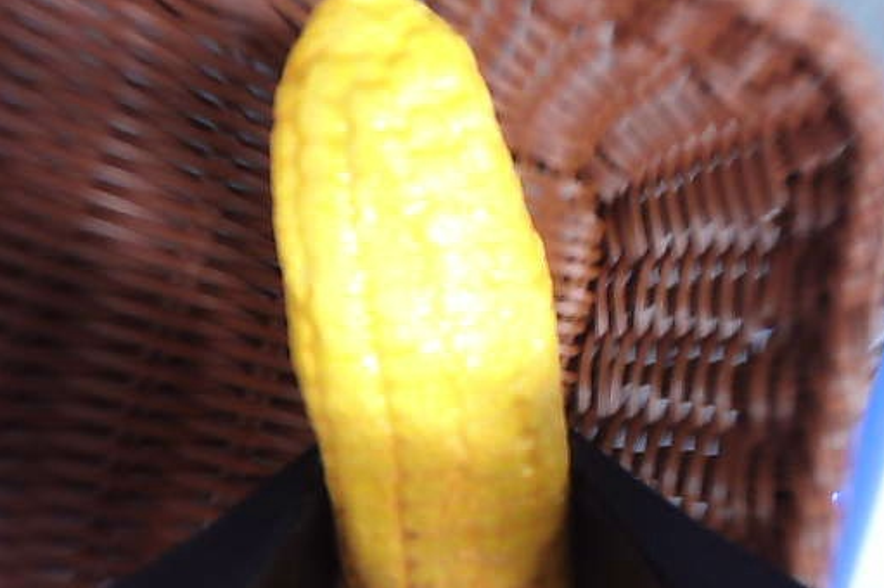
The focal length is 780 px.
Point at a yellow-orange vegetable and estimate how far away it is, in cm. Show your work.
Location: (405, 313)
Endpoints: (296, 370), (555, 336)
Span in pixels = sqrt((555 - 296)^2 + (370 - 336)^2) = 261 px
Actual span: about 3.5 cm
Distance from the camera = focal length * actual span / span in pixels = 780 * 3.5 / 261 = 10.5 cm
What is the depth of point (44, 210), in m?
0.179
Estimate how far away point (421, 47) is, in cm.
10.3
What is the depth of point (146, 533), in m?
0.183
